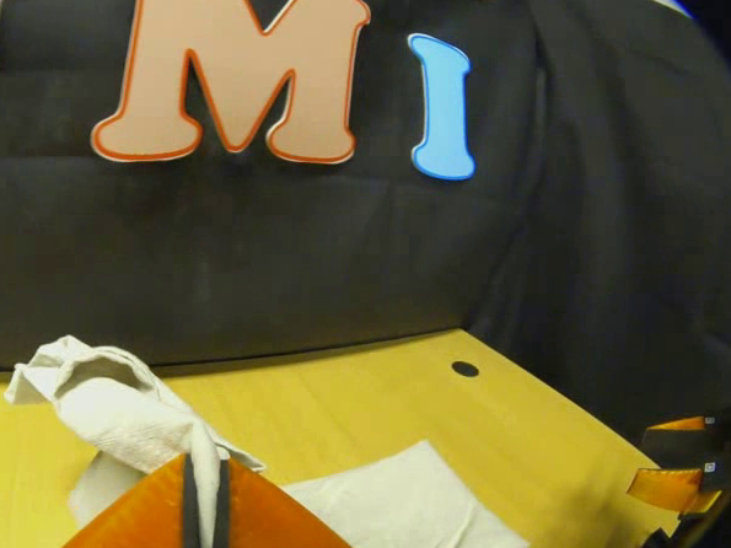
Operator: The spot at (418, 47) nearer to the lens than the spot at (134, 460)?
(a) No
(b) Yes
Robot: a
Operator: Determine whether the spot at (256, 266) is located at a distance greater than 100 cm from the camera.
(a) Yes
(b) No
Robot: b
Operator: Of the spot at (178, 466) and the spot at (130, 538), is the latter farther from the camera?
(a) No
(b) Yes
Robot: a
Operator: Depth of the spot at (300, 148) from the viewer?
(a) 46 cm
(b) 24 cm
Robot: a
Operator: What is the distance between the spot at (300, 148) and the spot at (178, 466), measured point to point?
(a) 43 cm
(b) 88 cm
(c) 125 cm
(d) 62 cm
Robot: a
